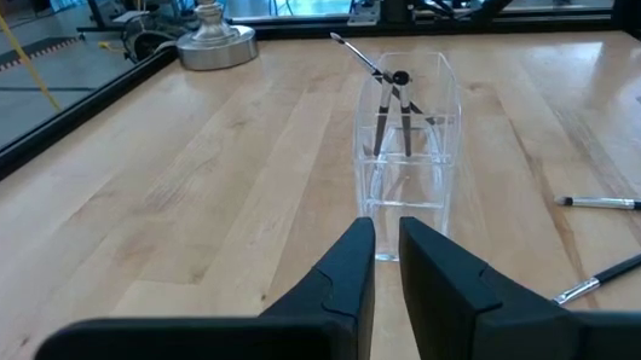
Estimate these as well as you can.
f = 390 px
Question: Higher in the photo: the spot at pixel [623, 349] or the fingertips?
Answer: The fingertips are higher in the photo.

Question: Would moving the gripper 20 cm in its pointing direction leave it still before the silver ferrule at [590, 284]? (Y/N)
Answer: N

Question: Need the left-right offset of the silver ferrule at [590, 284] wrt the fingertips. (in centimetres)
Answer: It comes to 13.3 cm right.

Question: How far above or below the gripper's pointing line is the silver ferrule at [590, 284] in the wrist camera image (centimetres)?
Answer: A correction of 8.8 cm down.

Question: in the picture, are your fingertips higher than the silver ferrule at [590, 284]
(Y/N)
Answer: Y.

